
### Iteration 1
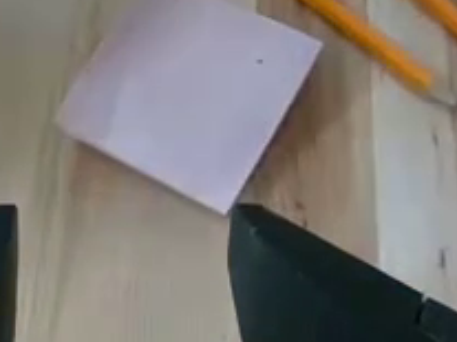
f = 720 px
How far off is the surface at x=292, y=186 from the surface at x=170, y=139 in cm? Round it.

Roughly 5 cm in a straight line.

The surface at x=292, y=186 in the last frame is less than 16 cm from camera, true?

no


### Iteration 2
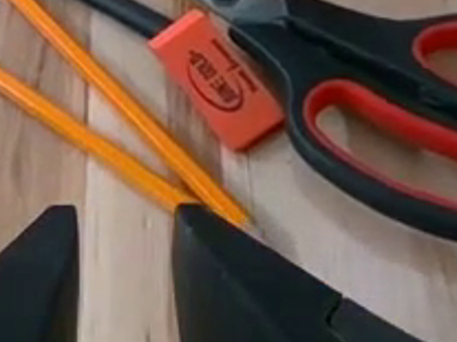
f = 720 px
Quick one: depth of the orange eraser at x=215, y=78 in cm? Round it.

The orange eraser at x=215, y=78 sits about 23 cm away.

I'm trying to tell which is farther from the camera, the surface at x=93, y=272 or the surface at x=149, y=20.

Looks like the surface at x=149, y=20.


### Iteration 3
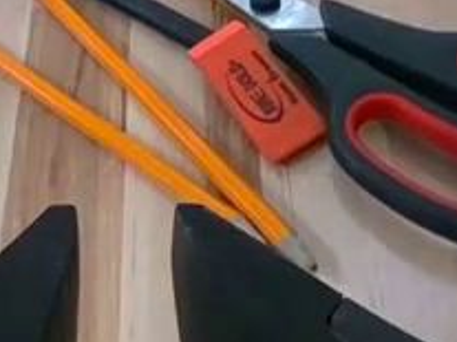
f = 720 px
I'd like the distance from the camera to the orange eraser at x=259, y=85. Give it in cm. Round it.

Depth: 23 cm.


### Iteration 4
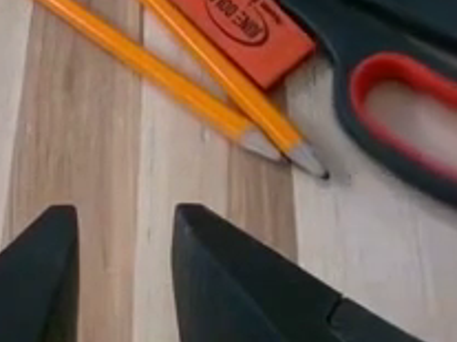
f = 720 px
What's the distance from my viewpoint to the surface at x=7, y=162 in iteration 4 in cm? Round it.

23 cm.

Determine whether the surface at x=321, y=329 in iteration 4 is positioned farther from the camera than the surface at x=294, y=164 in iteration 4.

no

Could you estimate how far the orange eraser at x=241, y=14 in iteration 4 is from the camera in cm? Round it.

Somewhere near 22 cm.

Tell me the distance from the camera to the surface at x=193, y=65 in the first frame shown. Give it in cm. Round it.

Somewhere near 30 cm.

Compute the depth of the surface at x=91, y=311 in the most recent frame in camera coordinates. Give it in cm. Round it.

Maybe 20 cm.

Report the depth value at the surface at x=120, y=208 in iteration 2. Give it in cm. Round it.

Roughly 23 cm from the viewpoint.

